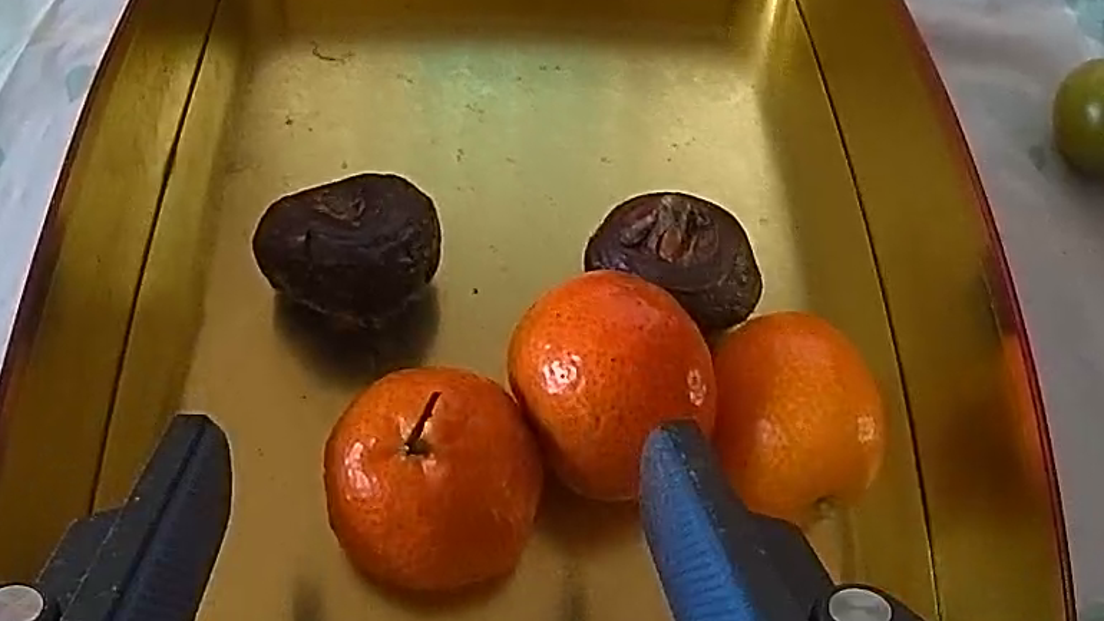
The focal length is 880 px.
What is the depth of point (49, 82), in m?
0.235
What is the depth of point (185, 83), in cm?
22.1
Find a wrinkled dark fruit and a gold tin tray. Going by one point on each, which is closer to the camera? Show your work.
Wrinkled dark fruit: pixel (670, 238), depth ≈ 17.6 cm
Gold tin tray: pixel (535, 12), depth ≈ 24.7 cm
Compare the depths: 17.6 < 24.7
Closer to the camera: wrinkled dark fruit
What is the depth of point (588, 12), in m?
0.247
